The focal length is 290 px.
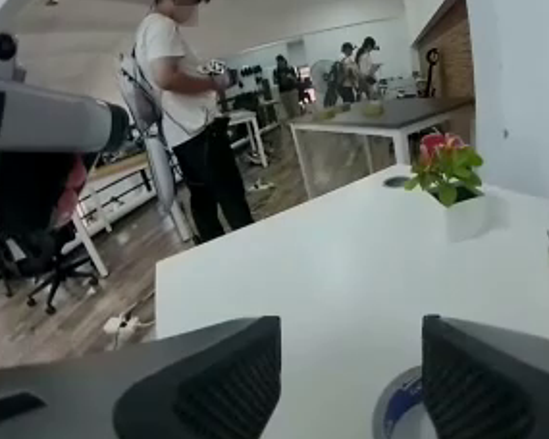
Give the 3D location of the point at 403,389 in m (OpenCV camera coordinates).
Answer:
(0.086, 0.127, 0.186)

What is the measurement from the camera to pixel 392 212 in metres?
0.487

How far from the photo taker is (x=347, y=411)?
22.1 cm

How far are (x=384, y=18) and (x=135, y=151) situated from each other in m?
4.156

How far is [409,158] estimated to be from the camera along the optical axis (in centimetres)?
127.1

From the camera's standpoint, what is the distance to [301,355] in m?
0.290

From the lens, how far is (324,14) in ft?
13.531

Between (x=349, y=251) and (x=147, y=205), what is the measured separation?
362.4cm

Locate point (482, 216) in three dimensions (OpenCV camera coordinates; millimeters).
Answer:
(281, 3, 336)

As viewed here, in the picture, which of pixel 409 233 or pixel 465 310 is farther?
pixel 409 233

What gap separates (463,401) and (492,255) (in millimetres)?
327

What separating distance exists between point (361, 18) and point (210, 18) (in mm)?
2678

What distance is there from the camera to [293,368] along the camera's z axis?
278 millimetres

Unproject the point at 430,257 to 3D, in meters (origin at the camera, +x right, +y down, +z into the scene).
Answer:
(0.203, 0.055, 0.351)

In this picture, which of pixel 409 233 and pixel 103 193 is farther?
pixel 103 193

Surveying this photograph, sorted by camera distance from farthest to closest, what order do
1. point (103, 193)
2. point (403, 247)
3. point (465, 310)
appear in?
point (103, 193) > point (403, 247) > point (465, 310)

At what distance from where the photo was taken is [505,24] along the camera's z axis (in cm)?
54.9

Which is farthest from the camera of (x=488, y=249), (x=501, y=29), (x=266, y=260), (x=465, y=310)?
(x=501, y=29)

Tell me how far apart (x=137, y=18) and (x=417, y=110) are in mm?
5335

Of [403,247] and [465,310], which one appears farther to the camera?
[403,247]

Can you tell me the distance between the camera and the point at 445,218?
0.332 meters

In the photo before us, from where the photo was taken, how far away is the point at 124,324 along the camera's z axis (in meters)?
1.634

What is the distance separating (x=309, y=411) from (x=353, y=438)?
0.045 m
